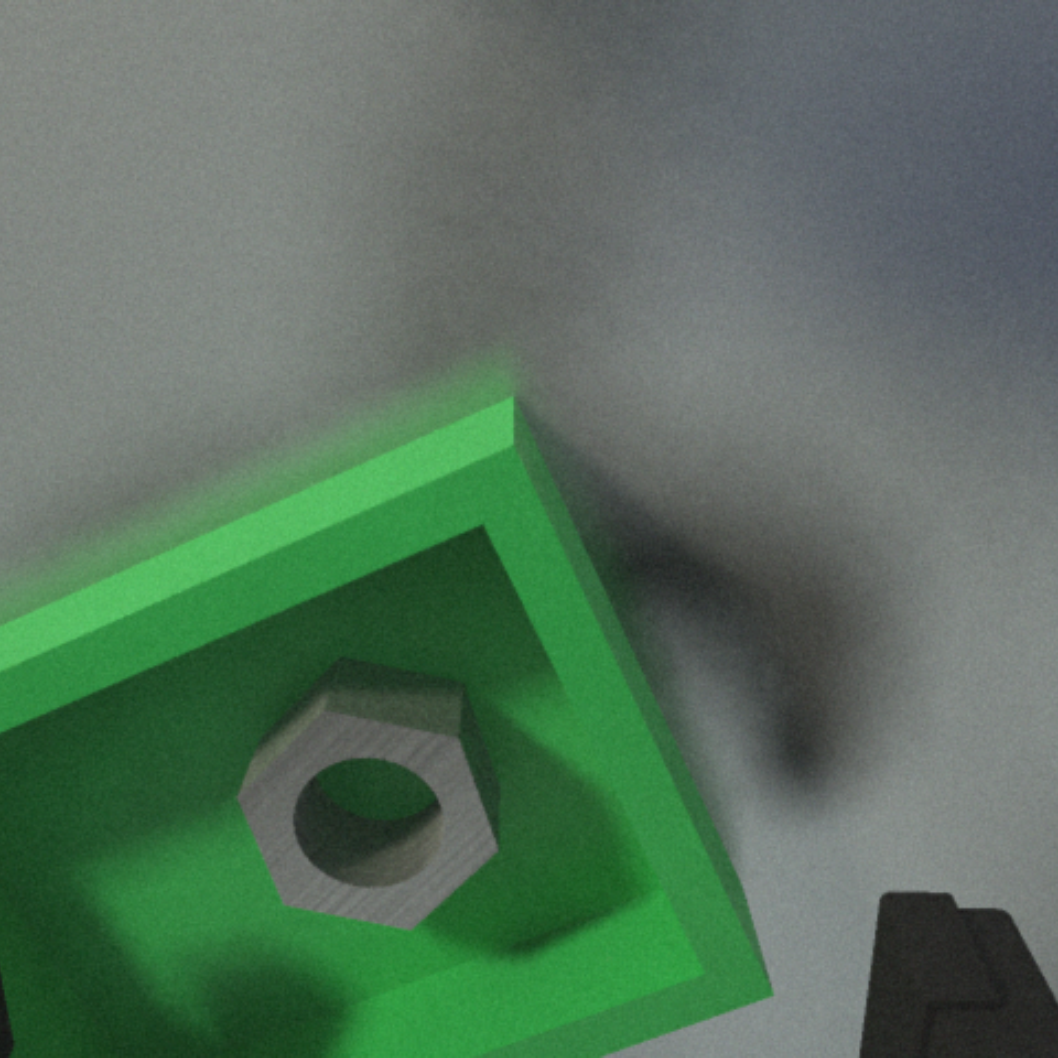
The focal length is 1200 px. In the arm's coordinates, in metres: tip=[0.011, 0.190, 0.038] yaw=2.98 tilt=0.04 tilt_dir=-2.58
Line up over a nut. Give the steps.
Nut: pixel (349, 845)
Going straight down, the gripper lands at: (440, 852)
Offset right in the image ≈ -0.010 m
Offset up in the image ≈ 0.005 m
Image right, in the arm's axes = (cos(yaw), sin(yaw)) = (cos(2.98), sin(2.98)) = (-0.987, 0.161)
Image up, in the arm's axes = (-sin(yaw), cos(yaw)) = (-0.161, -0.987)
Move = offset right × image right + offset up × image up = -0.010 × (-0.987, 0.161) + 0.005 × (-0.161, -0.987) = (0.009, -0.007) m
New position = tip + move = (0.011, 0.190) + (0.009, -0.007) = (0.020, 0.183) m
Length of the move = √(0.009² + (-0.007)²) = 0.011 m
Lined up to begin with (within 0.02 m)? 0.011 < 0.02, so yes
